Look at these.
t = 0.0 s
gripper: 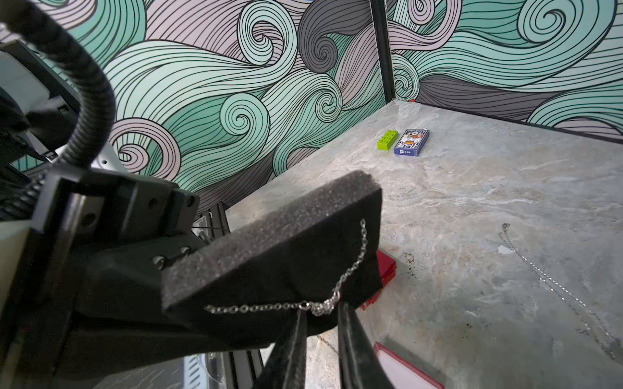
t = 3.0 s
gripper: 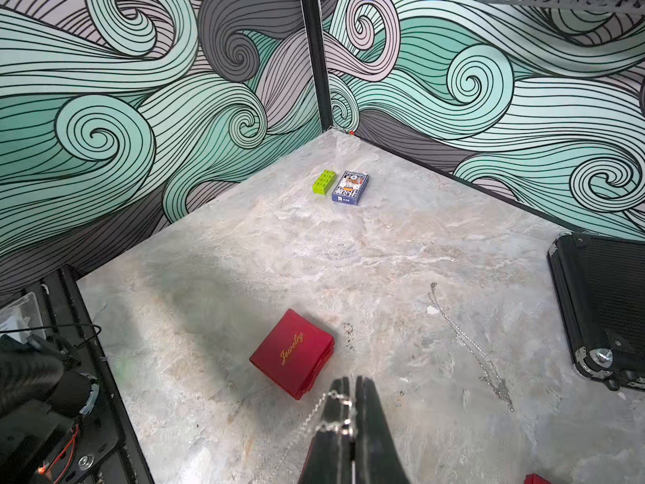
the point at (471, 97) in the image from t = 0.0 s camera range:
61.3 centimetres
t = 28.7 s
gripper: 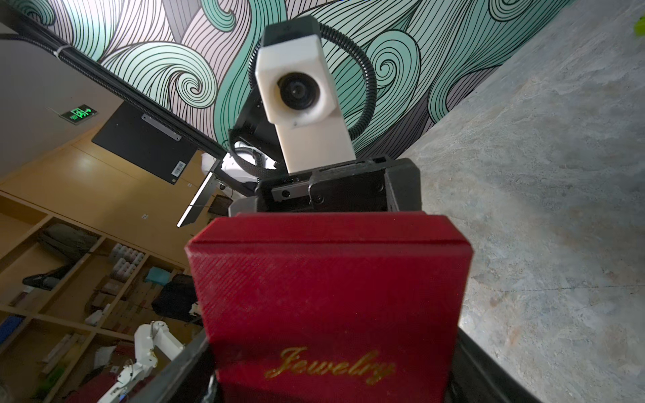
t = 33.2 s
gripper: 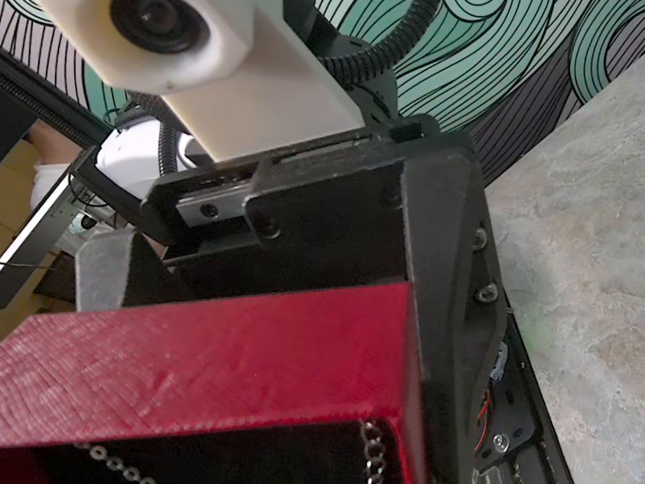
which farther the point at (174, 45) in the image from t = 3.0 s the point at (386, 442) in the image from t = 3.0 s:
the point at (174, 45) in the image from t = 3.0 s
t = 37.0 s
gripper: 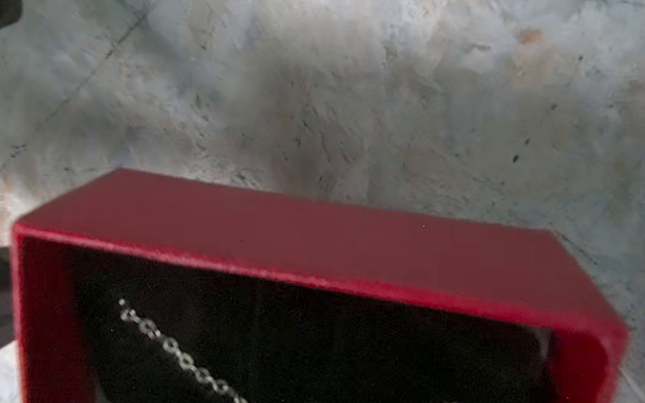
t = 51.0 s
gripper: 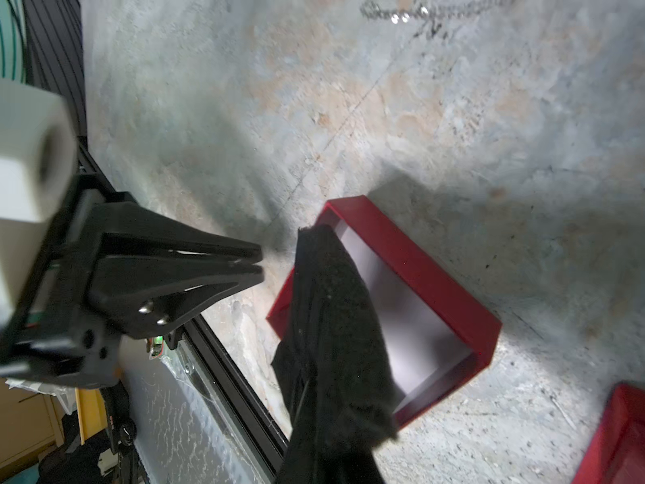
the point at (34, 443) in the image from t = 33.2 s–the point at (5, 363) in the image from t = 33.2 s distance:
1.9 centimetres
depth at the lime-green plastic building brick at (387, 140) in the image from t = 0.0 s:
62.8 centimetres
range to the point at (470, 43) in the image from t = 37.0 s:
13.1 centimetres
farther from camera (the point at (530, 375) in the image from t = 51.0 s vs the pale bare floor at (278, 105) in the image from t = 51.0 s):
the pale bare floor at (278, 105) in the image from t = 51.0 s
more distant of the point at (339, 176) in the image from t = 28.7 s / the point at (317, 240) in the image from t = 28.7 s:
the point at (339, 176) in the image from t = 28.7 s
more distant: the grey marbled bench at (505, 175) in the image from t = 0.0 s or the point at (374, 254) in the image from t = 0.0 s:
the grey marbled bench at (505, 175) in the image from t = 0.0 s
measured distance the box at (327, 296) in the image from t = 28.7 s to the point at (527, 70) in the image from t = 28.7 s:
65.4 centimetres
